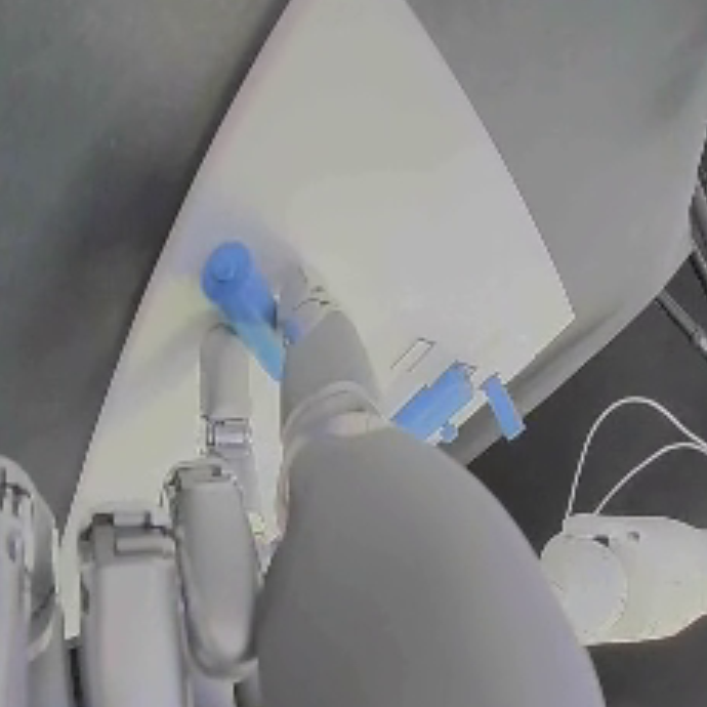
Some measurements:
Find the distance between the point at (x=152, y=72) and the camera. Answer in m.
0.070
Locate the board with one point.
(x=413, y=164)
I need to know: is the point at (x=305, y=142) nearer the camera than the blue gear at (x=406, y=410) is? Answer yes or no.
not in frame
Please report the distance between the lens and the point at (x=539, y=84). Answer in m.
0.130
